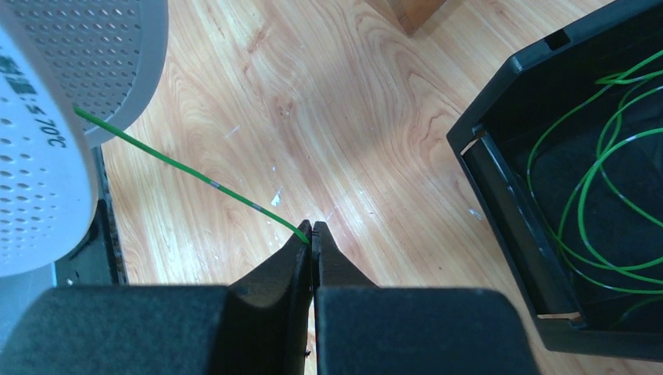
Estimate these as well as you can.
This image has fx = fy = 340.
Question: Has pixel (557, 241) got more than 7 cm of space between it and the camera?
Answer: Yes.

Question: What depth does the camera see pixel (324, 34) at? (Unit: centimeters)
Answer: 30

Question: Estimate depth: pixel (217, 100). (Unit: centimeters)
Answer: 36

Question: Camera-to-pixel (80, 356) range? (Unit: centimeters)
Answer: 3

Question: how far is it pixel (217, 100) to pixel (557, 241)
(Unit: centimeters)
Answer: 32

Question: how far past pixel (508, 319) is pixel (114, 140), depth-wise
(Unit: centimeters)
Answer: 42

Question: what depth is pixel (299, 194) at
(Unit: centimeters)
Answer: 28

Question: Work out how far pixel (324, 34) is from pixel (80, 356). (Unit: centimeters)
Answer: 30

